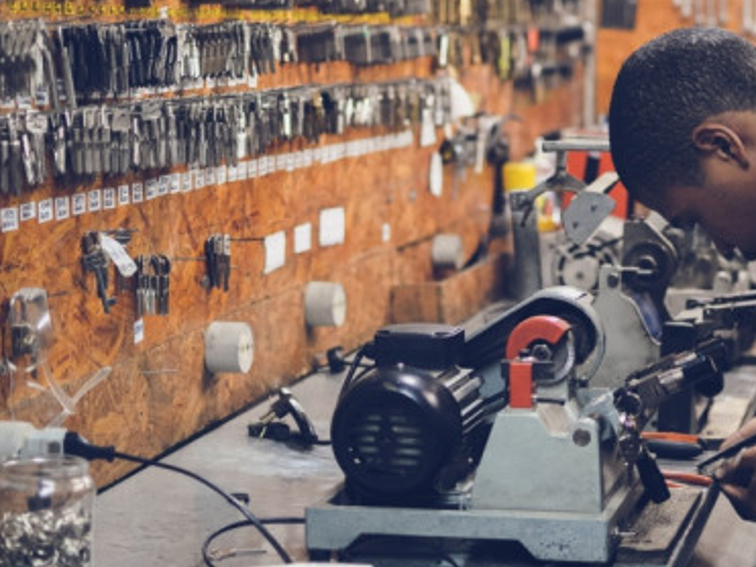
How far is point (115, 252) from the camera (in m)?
2.387
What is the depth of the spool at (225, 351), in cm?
279.3
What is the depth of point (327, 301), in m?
3.258
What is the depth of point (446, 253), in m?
4.164
